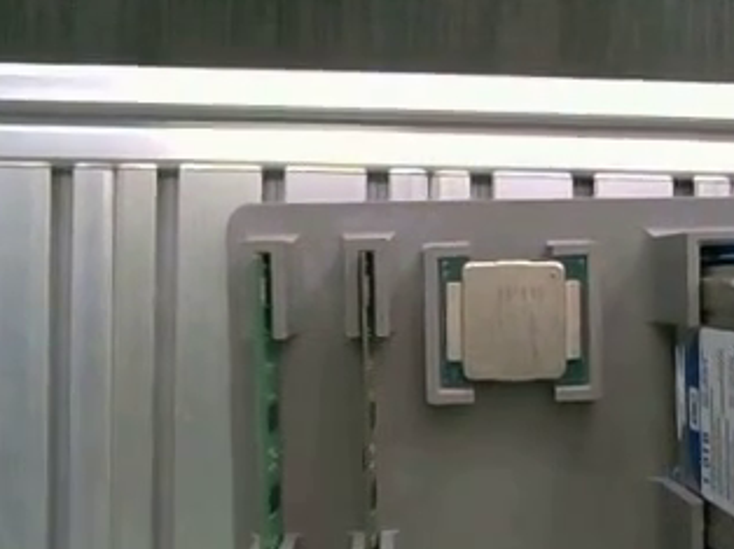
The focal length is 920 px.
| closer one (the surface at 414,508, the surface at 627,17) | the surface at 414,508 |
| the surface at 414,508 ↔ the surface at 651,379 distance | 4.0 in |
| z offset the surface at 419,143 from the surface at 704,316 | 1.9 in |
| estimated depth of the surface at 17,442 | 14.0 in |
